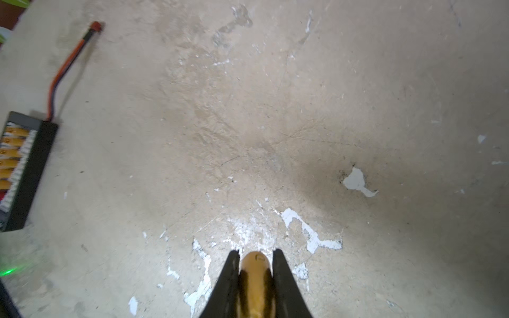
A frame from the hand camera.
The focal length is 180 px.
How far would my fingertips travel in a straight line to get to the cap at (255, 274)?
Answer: 0.018 metres
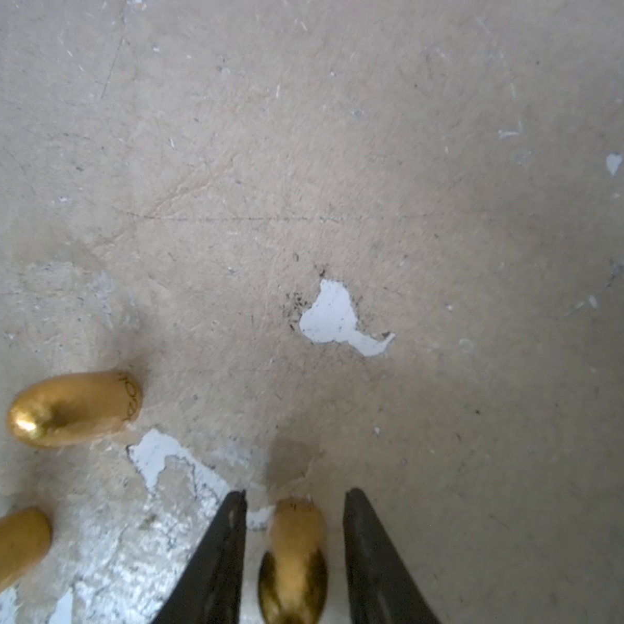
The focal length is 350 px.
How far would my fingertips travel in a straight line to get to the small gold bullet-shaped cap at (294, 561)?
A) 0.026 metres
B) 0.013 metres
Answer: B)
